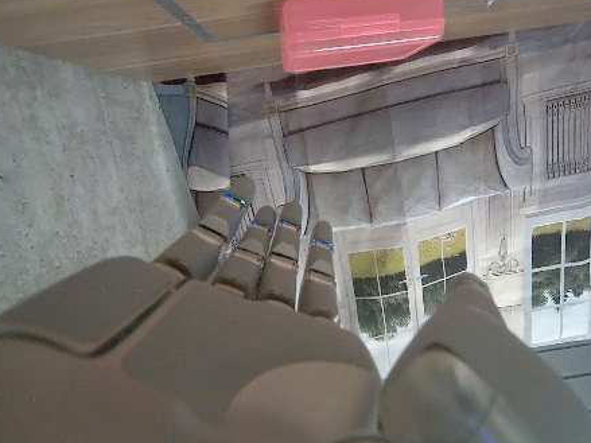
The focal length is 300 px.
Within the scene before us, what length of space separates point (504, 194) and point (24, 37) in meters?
0.981

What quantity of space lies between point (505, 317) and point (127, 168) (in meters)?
1.084

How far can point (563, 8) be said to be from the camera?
534 millimetres

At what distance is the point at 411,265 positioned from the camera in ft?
2.648

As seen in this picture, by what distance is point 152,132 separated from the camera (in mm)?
756

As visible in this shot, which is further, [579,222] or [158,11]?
[579,222]

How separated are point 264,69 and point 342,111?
0.207 m

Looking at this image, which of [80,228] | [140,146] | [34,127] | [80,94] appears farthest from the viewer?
[140,146]

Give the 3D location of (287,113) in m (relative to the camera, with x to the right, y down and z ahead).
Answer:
(-0.015, -0.245, 0.758)

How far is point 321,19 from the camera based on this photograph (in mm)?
357

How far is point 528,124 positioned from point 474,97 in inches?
6.38

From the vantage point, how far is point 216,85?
0.741m

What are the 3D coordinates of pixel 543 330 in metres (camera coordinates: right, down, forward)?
(0.791, 0.322, 0.856)

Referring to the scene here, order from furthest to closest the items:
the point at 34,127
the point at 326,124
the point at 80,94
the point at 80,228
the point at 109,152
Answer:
the point at 326,124 > the point at 109,152 > the point at 80,94 > the point at 80,228 > the point at 34,127

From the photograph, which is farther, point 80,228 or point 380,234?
point 380,234

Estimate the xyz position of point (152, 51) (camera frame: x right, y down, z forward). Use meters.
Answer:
(-0.223, -0.248, 0.517)

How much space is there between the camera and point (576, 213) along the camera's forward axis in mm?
766

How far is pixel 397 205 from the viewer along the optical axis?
0.777m

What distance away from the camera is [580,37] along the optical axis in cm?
67.6

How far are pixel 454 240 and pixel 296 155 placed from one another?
0.494 metres

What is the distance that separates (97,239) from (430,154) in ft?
2.386

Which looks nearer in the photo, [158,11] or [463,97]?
[158,11]

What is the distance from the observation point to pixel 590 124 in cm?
71.3
